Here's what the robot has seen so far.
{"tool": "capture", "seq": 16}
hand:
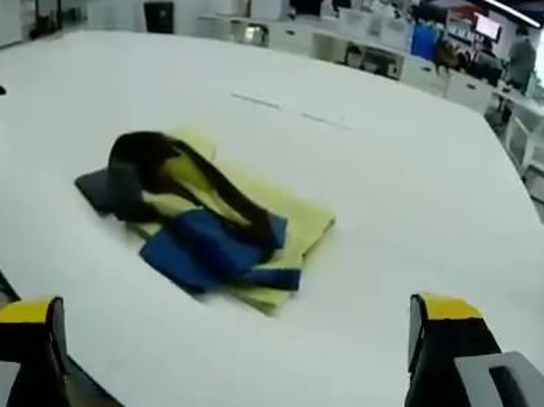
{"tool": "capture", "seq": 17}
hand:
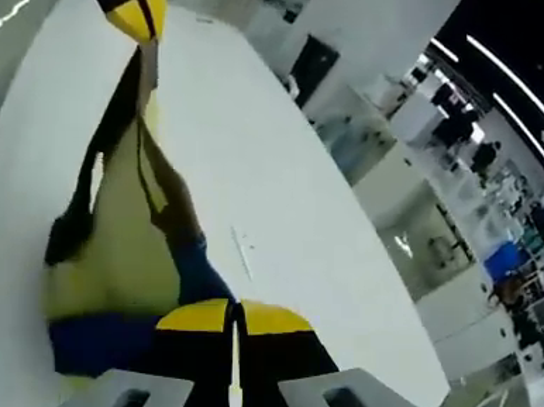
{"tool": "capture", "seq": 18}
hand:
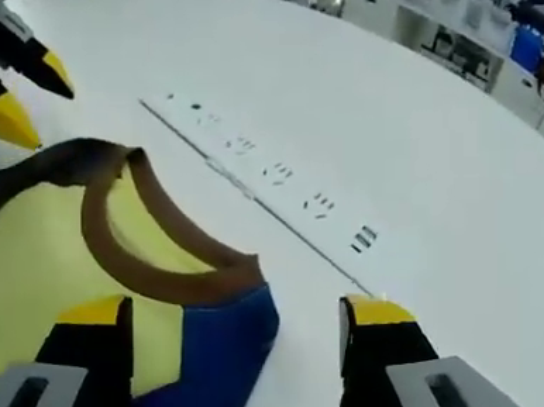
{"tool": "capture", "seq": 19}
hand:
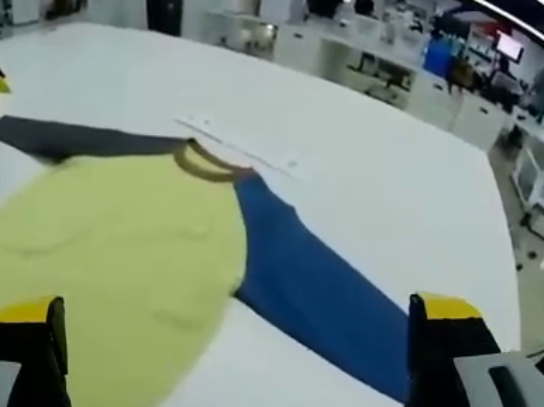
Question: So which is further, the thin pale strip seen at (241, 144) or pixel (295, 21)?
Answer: pixel (295, 21)

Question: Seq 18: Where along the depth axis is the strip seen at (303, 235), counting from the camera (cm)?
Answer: 20.5 cm

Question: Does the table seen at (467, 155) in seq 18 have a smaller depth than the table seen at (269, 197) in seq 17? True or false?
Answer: true

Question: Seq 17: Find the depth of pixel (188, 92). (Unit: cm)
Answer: 96.1 cm

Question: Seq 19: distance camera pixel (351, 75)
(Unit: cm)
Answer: 401.0 cm

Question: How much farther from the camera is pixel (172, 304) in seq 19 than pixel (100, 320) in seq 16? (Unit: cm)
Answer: 6.9 cm

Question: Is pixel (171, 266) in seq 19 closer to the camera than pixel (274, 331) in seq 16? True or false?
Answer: false

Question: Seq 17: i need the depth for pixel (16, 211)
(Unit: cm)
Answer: 39.9 cm

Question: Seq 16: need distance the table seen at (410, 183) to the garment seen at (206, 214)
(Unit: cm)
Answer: 33.3 cm

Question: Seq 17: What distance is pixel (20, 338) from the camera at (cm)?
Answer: 29.7 cm

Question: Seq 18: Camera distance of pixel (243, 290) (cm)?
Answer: 16.4 cm

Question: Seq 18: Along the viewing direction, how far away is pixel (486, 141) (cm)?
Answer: 35.9 cm

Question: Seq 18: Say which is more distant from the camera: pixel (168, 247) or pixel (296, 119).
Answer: pixel (296, 119)

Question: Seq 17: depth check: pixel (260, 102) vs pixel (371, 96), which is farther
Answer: pixel (371, 96)

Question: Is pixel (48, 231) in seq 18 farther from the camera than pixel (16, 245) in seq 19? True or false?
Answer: false

